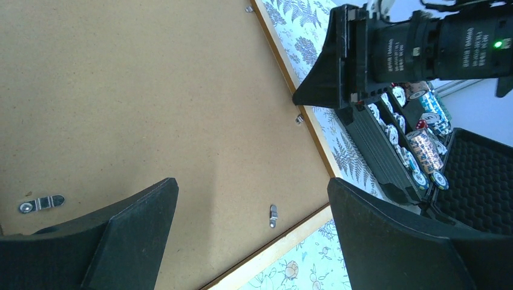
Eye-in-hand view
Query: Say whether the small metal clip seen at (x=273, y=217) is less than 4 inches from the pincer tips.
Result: No
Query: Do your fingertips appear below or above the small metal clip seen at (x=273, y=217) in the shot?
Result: Above
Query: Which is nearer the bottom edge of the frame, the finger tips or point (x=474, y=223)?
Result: Point (x=474, y=223)
